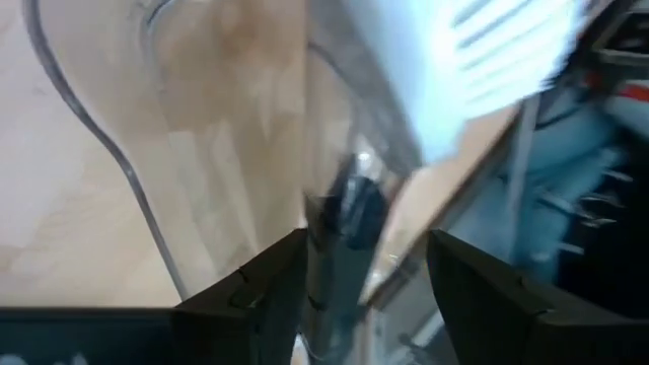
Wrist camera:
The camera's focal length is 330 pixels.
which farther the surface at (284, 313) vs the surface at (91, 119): the surface at (91, 119)
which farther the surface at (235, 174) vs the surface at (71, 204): the surface at (235, 174)
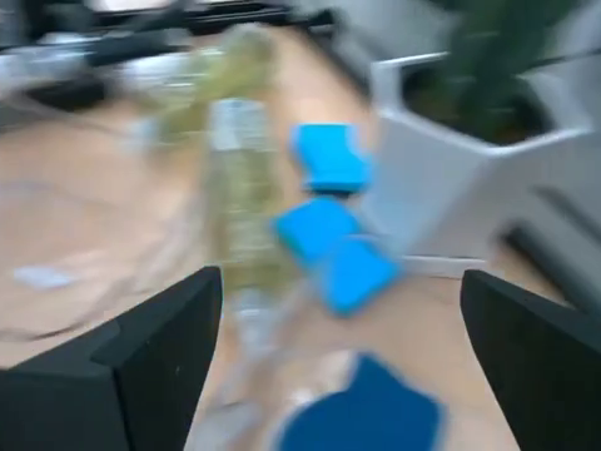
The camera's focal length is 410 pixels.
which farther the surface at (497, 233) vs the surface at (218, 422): the surface at (497, 233)
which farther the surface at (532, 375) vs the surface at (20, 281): the surface at (20, 281)
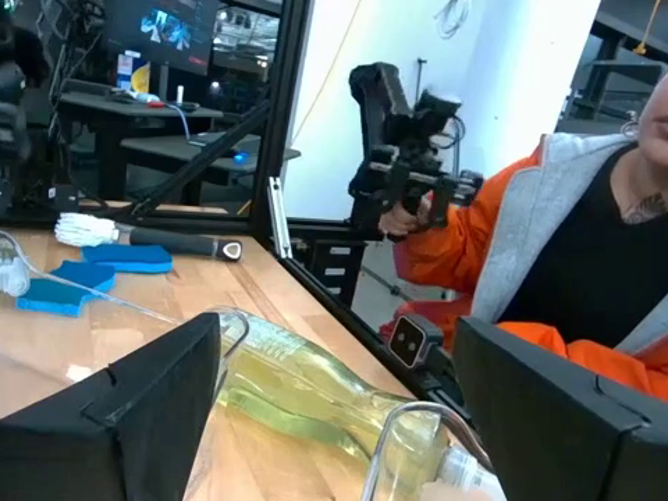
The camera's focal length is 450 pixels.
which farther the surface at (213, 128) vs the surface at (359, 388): the surface at (213, 128)
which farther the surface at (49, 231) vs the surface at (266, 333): the surface at (49, 231)
